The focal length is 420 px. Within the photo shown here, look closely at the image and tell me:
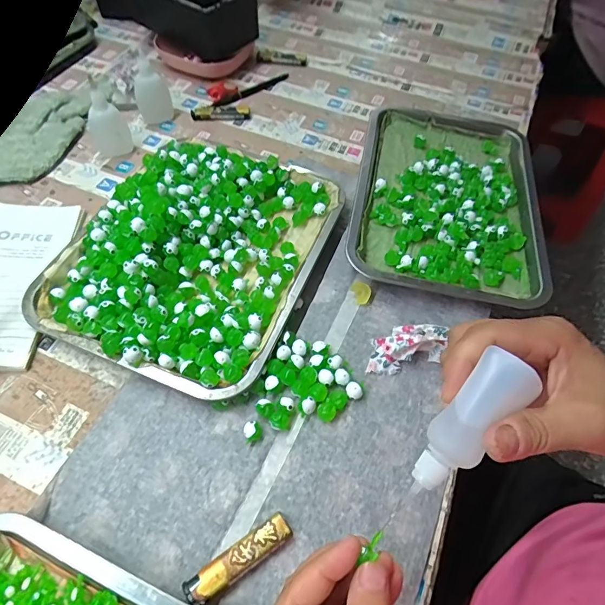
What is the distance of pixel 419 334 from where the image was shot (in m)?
0.379

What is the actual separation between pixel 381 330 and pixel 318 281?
0.083 m

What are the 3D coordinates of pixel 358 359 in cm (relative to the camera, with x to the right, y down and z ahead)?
(5.3, 5.4, 39.3)

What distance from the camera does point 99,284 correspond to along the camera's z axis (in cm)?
39.5

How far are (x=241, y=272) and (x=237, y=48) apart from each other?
377 millimetres

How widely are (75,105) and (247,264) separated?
349mm

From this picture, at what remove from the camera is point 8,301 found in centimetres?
40.6

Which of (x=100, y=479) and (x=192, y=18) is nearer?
(x=100, y=479)

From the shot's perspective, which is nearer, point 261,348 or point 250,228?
point 261,348

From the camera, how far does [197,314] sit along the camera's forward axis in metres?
0.384

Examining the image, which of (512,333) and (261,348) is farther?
(261,348)

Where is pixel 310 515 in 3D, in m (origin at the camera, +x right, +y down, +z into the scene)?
(0.006, 0.164, 0.320)

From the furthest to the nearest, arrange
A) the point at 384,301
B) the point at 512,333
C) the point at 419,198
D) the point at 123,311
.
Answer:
the point at 419,198 → the point at 384,301 → the point at 123,311 → the point at 512,333

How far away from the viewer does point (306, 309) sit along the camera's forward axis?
0.420 meters

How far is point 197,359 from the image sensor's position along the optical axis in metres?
0.361

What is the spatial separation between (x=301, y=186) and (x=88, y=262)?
24.3 cm

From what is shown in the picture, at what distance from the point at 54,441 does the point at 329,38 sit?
2.208ft

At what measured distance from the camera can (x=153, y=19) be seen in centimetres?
60.1

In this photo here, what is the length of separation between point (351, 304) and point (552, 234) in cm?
109.4

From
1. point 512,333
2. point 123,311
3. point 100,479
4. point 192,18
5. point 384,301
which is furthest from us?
point 192,18

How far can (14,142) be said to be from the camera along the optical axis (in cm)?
50.9

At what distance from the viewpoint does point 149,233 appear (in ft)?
1.348

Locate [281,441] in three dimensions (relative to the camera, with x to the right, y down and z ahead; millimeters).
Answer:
(-18, 117, 349)
